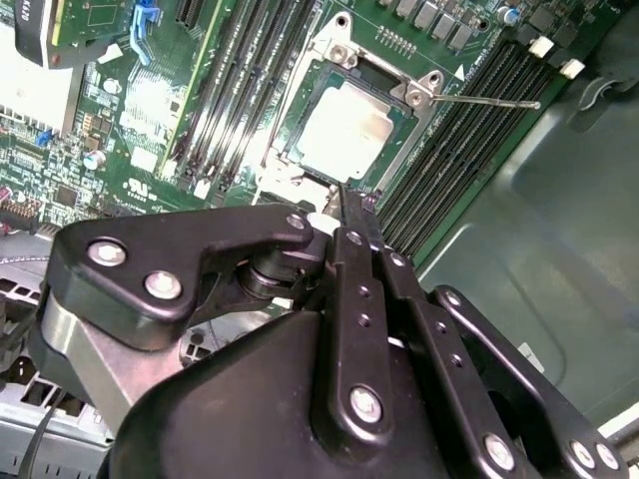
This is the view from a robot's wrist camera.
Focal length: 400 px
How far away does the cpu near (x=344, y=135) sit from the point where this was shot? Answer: 21.2 cm or so.
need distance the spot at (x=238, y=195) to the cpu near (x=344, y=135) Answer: 7.5 cm
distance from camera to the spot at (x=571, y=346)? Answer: Around 14.9 cm.
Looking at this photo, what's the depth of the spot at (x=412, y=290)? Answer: That's 11.3 cm.
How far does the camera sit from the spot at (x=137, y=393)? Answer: 6.3 cm, roughly.
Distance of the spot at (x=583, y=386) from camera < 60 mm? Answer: Nope.
